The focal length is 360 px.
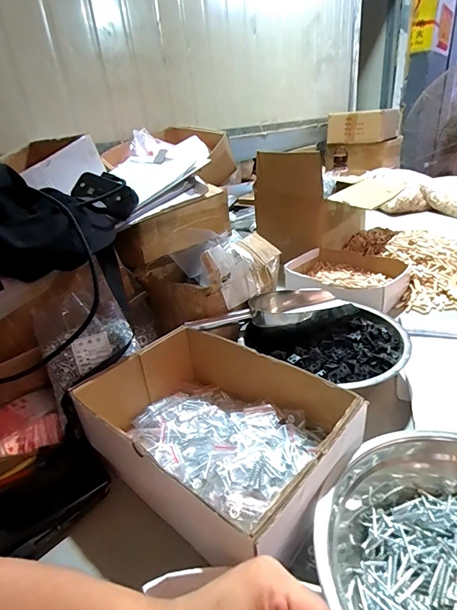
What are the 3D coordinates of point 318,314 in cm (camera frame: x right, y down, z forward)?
(13.8, 1.4, 55.4)

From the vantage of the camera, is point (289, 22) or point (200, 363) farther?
point (289, 22)

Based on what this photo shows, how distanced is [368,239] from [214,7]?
29.76 inches

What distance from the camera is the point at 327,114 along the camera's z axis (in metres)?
1.600

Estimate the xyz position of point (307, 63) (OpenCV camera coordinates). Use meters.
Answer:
(0.312, -0.949, 1.425)

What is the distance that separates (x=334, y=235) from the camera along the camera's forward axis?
0.957 metres

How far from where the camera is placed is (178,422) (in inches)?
19.14

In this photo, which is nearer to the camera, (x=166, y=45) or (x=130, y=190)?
(x=130, y=190)

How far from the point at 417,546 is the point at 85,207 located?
517 mm

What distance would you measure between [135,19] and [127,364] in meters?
0.807

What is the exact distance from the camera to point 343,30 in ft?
5.266

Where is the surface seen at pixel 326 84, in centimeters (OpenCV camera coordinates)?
(42.8, -96.0, 157.8)

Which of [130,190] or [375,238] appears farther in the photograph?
[375,238]

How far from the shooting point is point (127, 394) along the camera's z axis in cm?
47.9

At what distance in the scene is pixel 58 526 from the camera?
14.88 inches

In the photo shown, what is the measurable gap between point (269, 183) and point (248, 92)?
47.8cm

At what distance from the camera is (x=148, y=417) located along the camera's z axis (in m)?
0.506

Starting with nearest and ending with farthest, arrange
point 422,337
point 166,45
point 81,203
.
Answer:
1. point 81,203
2. point 422,337
3. point 166,45

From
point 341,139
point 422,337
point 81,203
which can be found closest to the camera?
point 81,203

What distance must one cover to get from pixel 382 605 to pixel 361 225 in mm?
965

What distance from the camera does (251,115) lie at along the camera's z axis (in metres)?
1.251

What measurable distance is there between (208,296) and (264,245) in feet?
0.560

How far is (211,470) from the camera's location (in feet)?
1.242
